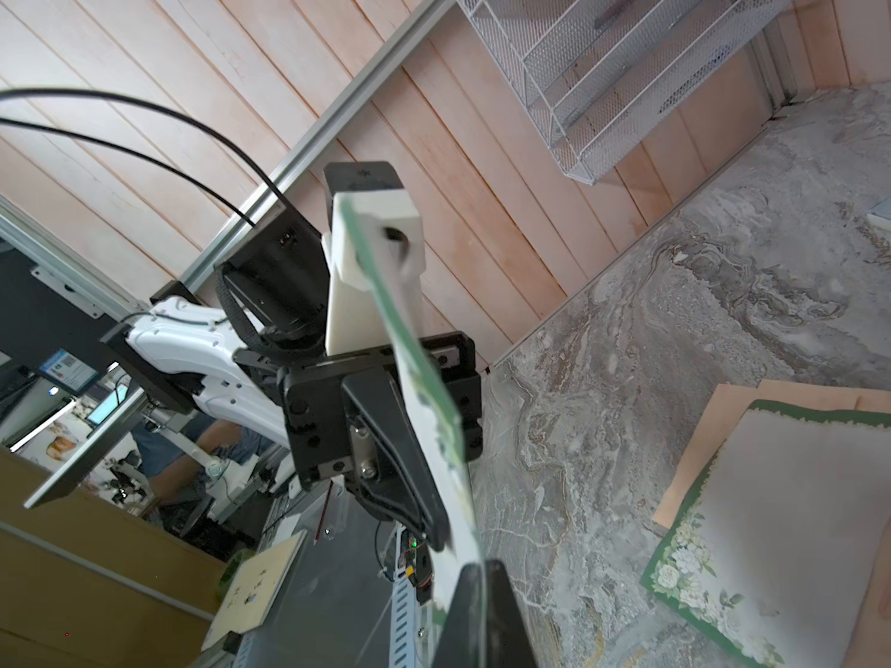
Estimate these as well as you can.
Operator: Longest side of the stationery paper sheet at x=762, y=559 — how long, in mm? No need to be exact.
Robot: 173 mm
